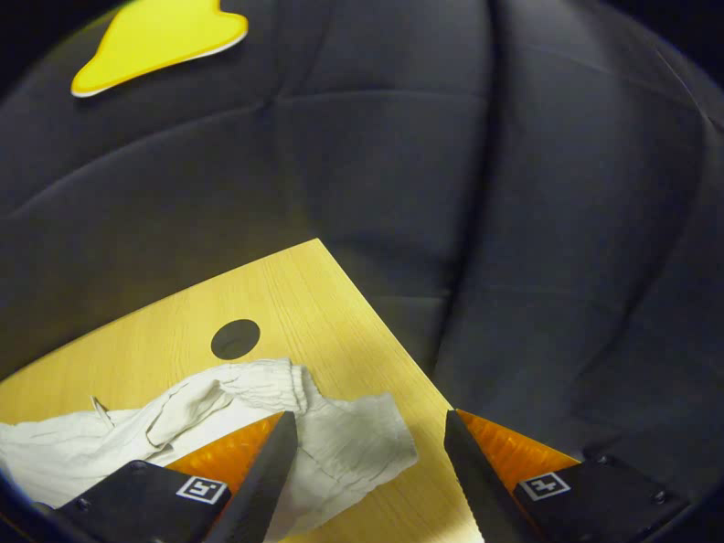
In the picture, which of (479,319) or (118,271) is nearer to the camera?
(118,271)

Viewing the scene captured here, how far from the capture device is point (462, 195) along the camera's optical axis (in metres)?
0.34

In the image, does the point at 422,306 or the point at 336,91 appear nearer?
the point at 336,91

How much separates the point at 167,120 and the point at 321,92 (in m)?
0.15

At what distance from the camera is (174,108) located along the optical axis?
0.602 feet

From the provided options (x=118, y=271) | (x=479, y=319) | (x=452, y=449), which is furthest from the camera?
(x=479, y=319)

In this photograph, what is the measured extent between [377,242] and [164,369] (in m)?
0.32

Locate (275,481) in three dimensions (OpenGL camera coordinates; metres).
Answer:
(-0.034, -0.091, -0.081)

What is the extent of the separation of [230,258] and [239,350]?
0.15m

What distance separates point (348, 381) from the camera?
201mm

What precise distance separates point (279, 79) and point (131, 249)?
0.868 ft

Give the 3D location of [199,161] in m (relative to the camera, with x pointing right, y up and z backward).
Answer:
(-0.162, 0.128, -0.242)

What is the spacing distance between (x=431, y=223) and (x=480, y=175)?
0.10 meters

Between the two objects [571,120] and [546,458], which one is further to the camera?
[571,120]

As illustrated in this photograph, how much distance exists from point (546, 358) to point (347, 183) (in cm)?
39.2

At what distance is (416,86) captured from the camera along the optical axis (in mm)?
252

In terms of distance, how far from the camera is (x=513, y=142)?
0.25 metres

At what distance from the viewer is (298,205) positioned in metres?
0.34

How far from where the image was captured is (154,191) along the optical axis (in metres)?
0.24

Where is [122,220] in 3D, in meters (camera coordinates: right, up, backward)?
(-0.263, 0.070, -0.236)

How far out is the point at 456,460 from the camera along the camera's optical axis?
0.09 m

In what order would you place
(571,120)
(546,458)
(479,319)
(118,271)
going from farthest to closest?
1. (479,319)
2. (118,271)
3. (571,120)
4. (546,458)

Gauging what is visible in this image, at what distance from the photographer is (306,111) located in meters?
0.25
